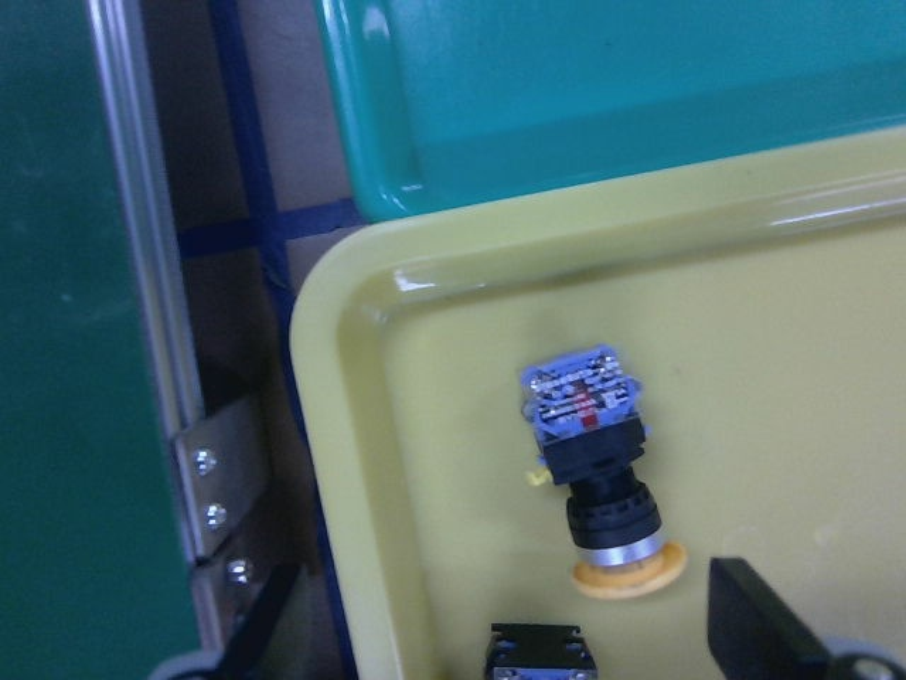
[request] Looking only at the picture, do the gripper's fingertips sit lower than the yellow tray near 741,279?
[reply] Yes.
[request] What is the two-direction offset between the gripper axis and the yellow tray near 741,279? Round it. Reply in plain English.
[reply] Adjust 9 cm to the right and 7 cm up.
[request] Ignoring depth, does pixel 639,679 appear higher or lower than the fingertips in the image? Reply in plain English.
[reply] Pixel 639,679 is lower in the image.
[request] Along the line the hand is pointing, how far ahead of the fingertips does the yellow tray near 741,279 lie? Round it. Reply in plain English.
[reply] Around 8 cm forward.
